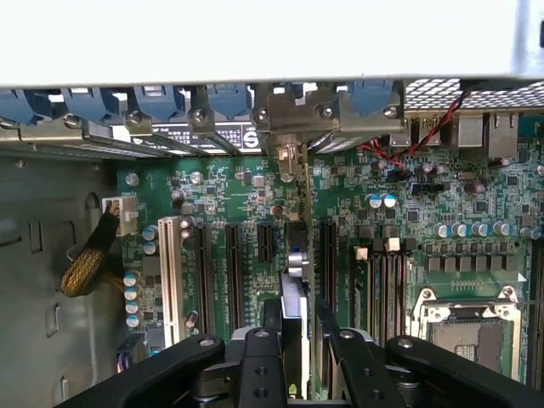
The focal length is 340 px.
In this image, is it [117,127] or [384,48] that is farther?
[117,127]

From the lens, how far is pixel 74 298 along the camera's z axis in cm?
18.0

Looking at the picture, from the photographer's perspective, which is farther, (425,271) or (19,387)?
(425,271)

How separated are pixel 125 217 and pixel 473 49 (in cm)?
18.8

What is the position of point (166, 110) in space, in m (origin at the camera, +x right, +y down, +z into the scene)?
(-0.030, -0.028, 0.096)

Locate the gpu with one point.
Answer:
(296, 292)

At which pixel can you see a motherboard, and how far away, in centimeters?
(237, 204), 21.8 centimeters

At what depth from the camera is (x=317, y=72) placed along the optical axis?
65 millimetres

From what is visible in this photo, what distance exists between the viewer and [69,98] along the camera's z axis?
9.2cm

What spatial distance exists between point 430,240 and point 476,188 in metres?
0.045

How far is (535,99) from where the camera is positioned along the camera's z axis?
152mm

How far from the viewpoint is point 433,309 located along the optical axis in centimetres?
22.1

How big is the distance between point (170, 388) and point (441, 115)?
0.190 m

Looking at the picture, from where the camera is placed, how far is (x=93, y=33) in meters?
0.062

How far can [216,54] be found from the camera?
0.063 m

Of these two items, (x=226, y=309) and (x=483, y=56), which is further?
(x=226, y=309)

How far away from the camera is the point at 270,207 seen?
219 millimetres

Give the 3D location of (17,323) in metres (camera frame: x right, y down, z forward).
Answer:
(-0.107, 0.049, 0.140)

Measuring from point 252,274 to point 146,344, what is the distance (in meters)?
0.084
